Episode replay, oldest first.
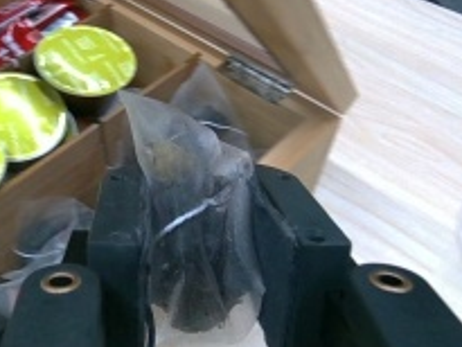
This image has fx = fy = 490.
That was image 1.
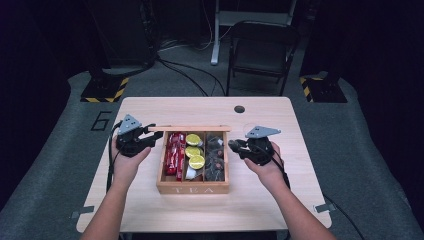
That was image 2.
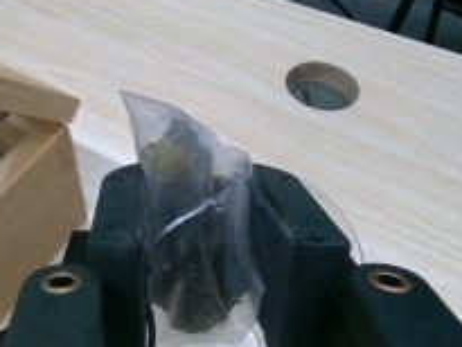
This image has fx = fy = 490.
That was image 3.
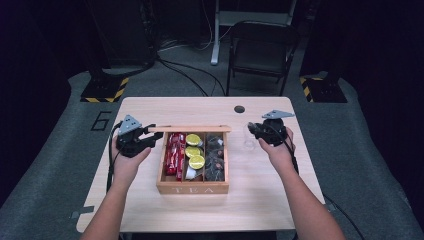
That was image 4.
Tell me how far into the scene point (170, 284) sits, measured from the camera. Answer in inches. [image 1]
I'd estimate 3.3 inches.
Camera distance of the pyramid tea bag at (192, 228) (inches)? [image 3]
It's about 3.3 inches away.
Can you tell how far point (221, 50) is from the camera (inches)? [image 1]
Approximately 10.2 inches.
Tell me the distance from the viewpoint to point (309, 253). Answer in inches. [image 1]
About 2.9 inches from the camera.
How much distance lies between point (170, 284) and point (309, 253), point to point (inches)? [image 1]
The distance is about 1.0 inches.
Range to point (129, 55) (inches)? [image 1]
10.3 inches or so.
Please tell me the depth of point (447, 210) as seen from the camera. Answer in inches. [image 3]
11.7 inches or so.
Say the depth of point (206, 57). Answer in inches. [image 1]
10.1 inches or so.
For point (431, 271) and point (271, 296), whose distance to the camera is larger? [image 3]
Point (431, 271) is further away.
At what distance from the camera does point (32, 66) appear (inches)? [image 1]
10.0 inches.
